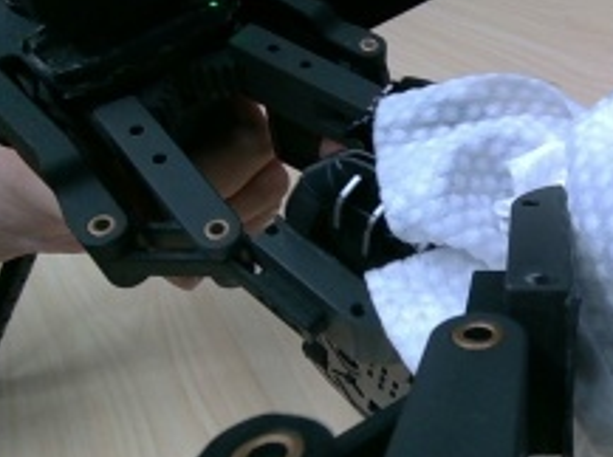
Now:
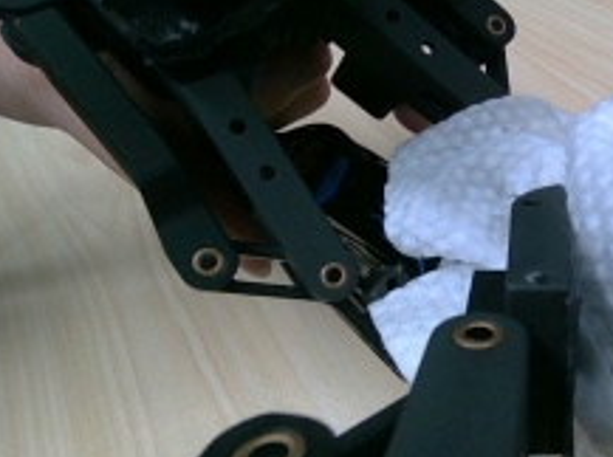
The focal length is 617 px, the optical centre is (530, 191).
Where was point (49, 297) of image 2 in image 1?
[81, 391]
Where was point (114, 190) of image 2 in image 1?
[142, 299]
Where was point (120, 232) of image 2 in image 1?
[144, 331]
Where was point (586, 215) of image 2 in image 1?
moved
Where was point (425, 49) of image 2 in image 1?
moved
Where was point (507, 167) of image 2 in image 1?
moved
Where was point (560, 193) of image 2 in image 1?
moved
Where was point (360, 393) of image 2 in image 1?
out of view
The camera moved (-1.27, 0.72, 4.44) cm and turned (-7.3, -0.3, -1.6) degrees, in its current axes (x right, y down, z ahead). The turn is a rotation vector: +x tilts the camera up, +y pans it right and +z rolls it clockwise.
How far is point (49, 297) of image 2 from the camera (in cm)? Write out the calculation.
Match in image 1: (81, 391)
Lens distortion: small
Corrected for the turn = (81, 391) rotated by (7.3, 0.3, 1.6) degrees = (95, 295)
Shift in x = 95 - 49 = 46 px
Pixels from centre = 95 - 530 = -435 px
Depth = (focal length * move right - pixels from centre * move ahead) / shift = (617 * (-1.27) - (-435) * 4.44) / 46 = (-783.59 - (-1931.4)) / 46 = 1147.81 / 46 = 25.0 cm
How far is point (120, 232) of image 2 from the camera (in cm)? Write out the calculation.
Match in image 1: (144, 331)
Lens distortion: small
Corrected for the turn = (144, 331) rotated by (7.3, 0.3, 1.6) degrees = (153, 239)
Shift in x = 153 - 120 = 33 px
Pixels from centre = 153 - 530 = -377 px
Depth = (focal length * move right - pixels from centre * move ahead) / shift = (617 * (-1.27) - (-377) * 4.44) / 33 = (-783.59 - (-1673.88)) / 33 = 890.29 / 33 = 27.0 cm
